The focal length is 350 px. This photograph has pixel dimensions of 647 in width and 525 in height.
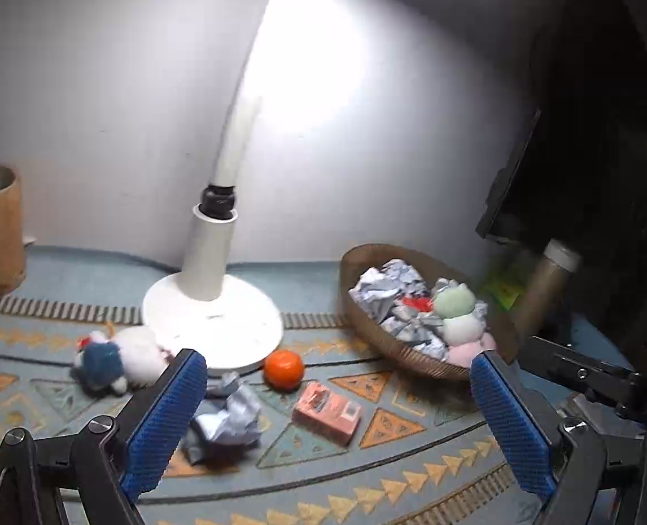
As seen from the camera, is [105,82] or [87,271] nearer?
[105,82]

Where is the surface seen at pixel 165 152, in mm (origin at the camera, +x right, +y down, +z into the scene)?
(-180, -124, 351)

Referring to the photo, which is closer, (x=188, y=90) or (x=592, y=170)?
(x=188, y=90)

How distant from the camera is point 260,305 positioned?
409mm

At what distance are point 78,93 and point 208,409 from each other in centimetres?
34.3

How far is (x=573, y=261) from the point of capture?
1.468 feet

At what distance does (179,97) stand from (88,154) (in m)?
0.123

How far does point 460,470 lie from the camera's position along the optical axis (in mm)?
291

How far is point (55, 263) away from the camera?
1.134 ft

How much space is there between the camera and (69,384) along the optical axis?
0.235 m

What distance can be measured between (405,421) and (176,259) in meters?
0.341

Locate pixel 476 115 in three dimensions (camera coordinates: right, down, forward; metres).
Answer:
(0.239, -0.232, 0.475)

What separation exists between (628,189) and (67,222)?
81.6 centimetres

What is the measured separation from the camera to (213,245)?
13.58 inches

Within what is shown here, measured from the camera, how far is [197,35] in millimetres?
291

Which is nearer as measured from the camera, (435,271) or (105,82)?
(105,82)

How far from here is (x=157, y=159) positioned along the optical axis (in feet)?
1.155
